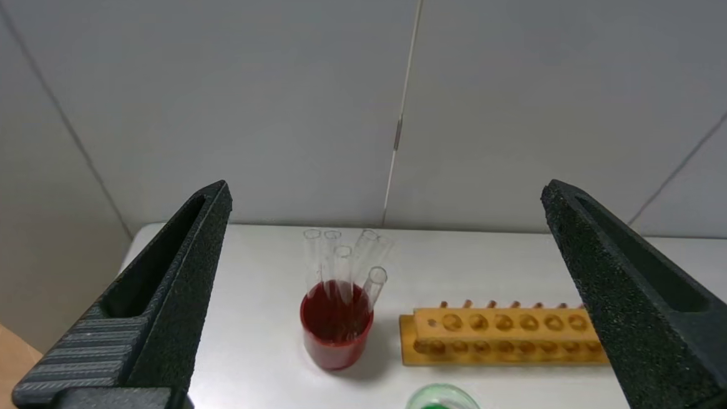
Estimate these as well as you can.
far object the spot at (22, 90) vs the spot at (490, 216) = The spot at (490, 216)
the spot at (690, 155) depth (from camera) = 55.7 centimetres
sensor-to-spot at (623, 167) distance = 57.2 centimetres
